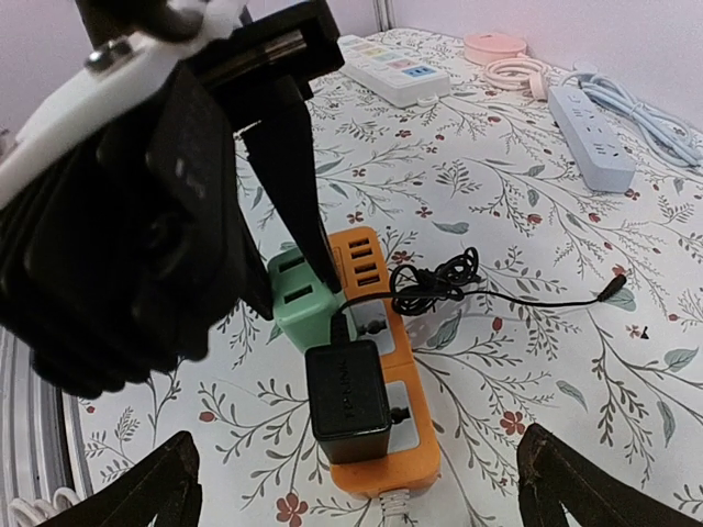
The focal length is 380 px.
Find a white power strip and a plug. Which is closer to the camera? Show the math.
White power strip: pixel (606, 167), depth ≈ 25.2 cm
Plug: pixel (349, 412), depth ≈ 11.4 cm
Compare the depths: 11.4 < 25.2
Answer: plug
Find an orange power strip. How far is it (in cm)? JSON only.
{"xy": [409, 469], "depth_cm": 13.7}
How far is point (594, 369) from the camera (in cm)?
18.0
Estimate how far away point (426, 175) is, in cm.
32.2
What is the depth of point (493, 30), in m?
0.53
